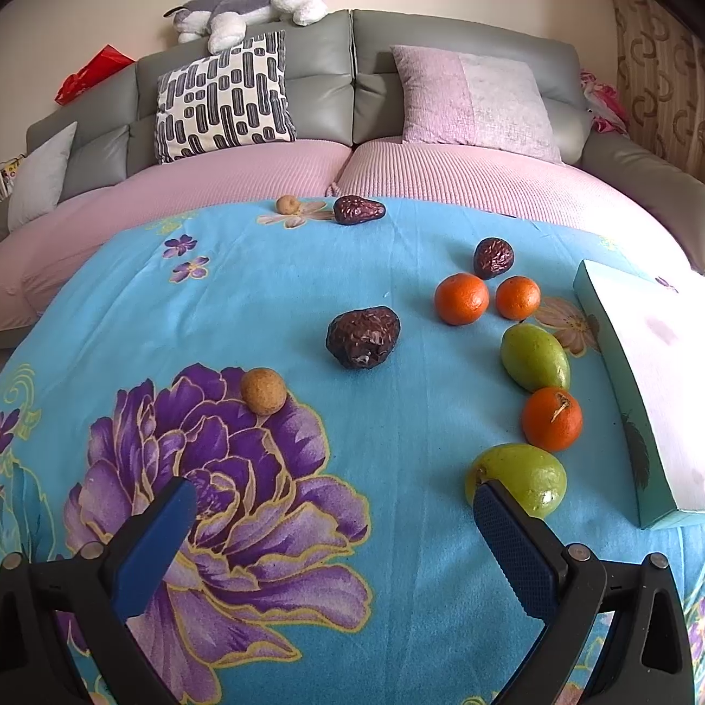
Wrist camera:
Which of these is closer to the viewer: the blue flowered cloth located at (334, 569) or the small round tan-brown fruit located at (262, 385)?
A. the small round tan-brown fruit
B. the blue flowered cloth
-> B.
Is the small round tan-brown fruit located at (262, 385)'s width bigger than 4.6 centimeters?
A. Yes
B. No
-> B.
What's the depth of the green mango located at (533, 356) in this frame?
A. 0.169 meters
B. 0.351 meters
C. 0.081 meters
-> A.
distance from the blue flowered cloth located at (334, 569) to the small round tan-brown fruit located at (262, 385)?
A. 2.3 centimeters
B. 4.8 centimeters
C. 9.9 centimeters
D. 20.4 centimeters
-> C.
